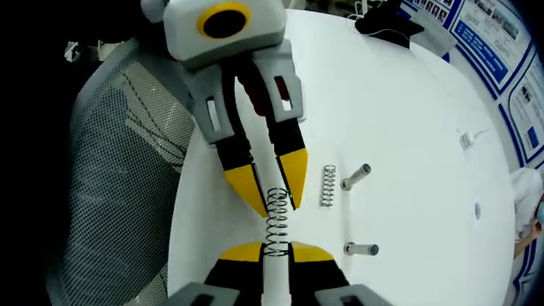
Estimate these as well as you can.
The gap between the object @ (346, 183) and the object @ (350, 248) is 0.07 metres.
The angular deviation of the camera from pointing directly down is 27 deg.
